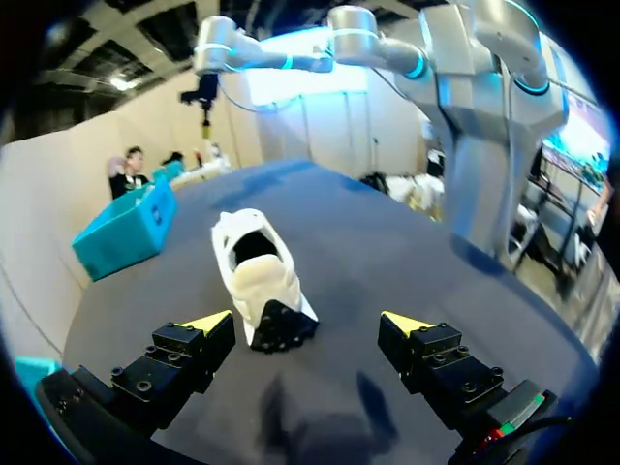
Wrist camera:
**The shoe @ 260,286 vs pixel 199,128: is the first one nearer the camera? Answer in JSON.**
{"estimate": true}

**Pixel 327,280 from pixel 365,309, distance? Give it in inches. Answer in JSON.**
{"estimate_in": 3.1}

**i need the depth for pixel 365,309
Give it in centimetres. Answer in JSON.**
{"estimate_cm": 25.8}

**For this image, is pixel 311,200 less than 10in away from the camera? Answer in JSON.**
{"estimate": false}

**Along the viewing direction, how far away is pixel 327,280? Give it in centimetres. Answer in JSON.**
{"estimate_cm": 31.2}

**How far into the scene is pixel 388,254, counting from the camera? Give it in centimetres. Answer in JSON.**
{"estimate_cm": 34.5}

